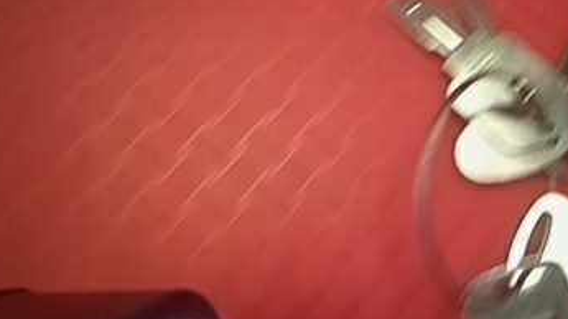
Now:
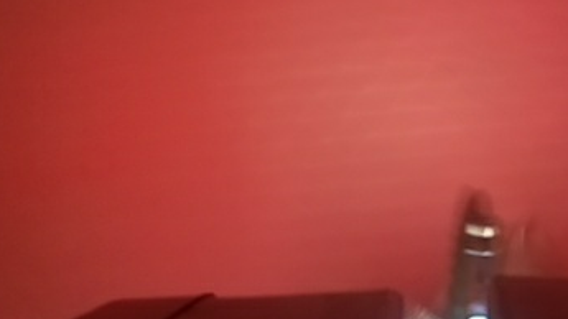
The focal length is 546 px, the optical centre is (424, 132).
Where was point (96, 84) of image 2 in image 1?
out of view
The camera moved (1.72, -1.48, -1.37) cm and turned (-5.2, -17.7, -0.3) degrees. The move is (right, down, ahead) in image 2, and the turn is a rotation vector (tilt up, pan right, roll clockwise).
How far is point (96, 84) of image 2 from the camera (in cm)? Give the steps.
Match in image 1: out of view, so can't triangulate
Estimated depth ~ 14.8 cm
